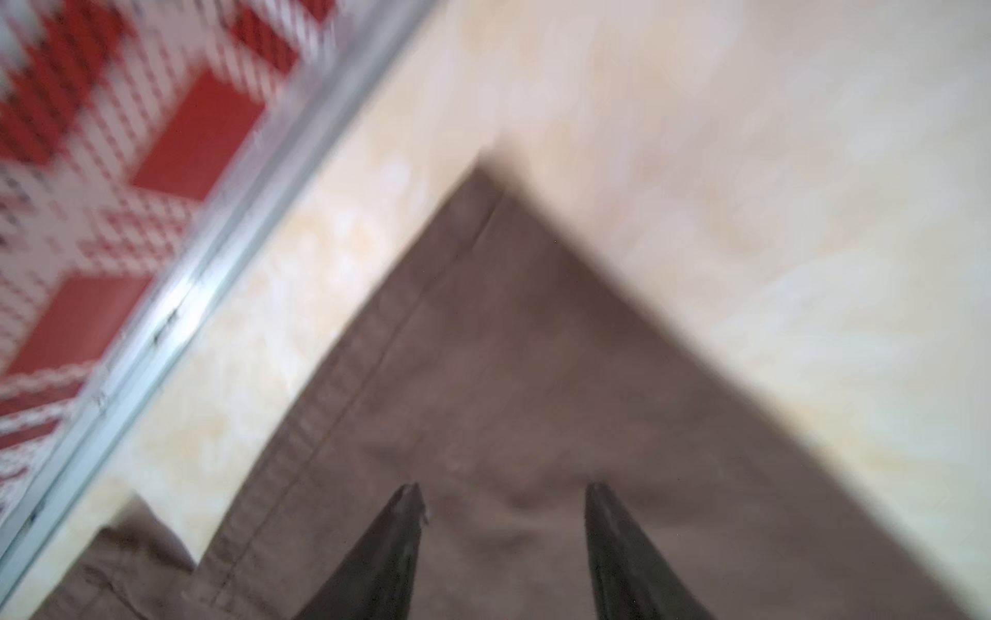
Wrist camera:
The along-axis distance from the fingertips to the brown cloth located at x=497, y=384 works out to 2.0 in.
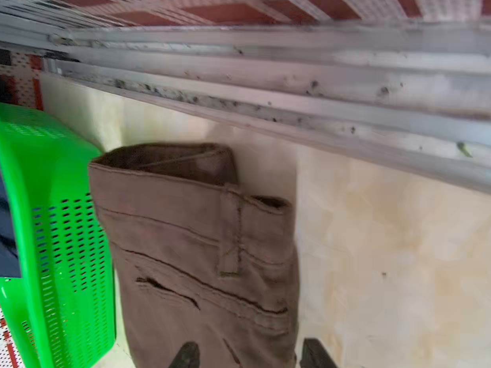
The along-axis distance from the fingertips to the waistband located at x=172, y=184 works out to 4.0 in.
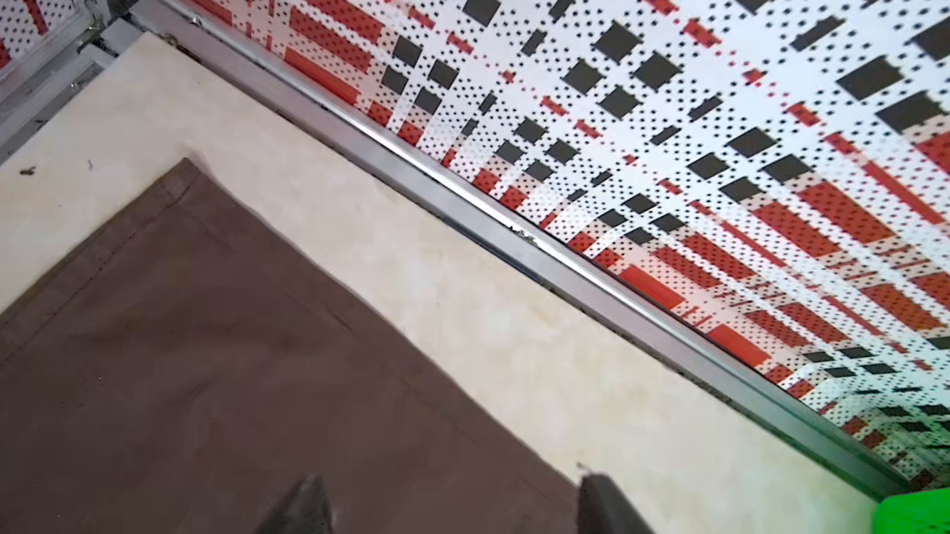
The along-axis distance from the fingertips to the brown cloth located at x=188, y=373 works out to 6.2 in.
